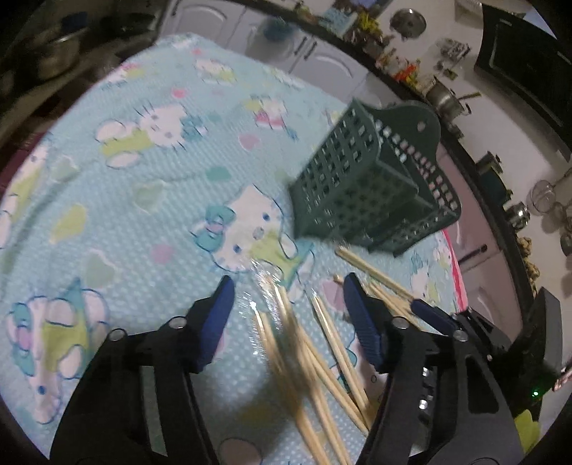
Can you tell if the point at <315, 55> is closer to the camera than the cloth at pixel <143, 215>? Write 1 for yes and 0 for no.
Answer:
0
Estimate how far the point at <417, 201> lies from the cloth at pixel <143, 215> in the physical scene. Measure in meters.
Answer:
~0.24 m.
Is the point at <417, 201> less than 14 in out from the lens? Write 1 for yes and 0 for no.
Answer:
1
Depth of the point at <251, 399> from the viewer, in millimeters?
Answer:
~114 mm.
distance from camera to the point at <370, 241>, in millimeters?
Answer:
~248 mm.
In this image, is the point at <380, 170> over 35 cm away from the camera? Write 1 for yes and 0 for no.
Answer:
0
